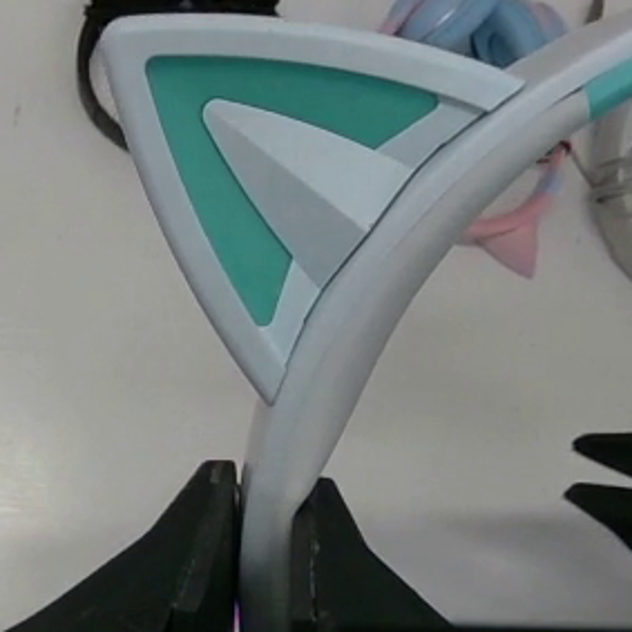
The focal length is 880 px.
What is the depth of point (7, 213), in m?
0.564
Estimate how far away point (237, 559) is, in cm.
13.1
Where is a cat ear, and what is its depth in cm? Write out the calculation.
Pixel: (275, 135)
Edges: (118, 22), (373, 225)
Size in the image = √((373 - 118)² + (225 - 22)²) = 326 px
Real size ≈ 4.0 cm
Depth = focal length × real size / size in the image = 880 × 4.0 / 326 = 10.8 cm
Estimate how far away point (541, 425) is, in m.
0.666
